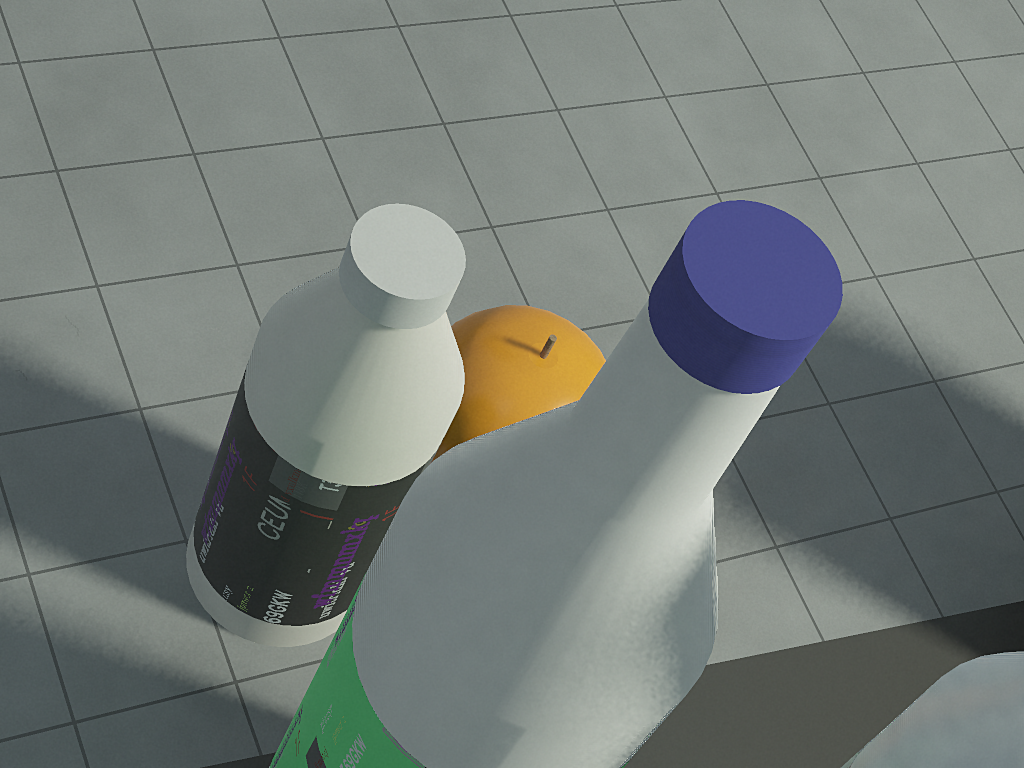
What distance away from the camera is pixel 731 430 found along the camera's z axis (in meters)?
0.355

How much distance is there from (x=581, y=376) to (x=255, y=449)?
0.129 m

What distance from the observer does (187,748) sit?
1.899 ft

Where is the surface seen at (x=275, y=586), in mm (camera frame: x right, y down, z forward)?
(-70, 60, 575)

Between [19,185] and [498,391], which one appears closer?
[498,391]

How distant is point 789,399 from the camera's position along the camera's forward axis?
72.4 cm

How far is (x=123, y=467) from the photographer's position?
62.5 centimetres

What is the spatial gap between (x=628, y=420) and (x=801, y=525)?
34.7 centimetres

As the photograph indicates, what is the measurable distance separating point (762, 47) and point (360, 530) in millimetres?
365

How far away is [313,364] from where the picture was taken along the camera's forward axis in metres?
0.505

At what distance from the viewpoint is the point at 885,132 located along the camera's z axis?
821 millimetres

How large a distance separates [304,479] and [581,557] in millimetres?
160

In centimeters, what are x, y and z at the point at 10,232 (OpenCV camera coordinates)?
(-17.1, -5.2, 66.2)

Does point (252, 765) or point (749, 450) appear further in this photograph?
point (749, 450)

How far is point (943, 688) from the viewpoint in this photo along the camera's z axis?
0.436 metres

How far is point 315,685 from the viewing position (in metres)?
0.483

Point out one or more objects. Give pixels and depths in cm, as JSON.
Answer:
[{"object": "bottle", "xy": [330, 431], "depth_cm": 51.0}]

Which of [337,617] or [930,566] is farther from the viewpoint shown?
[930,566]
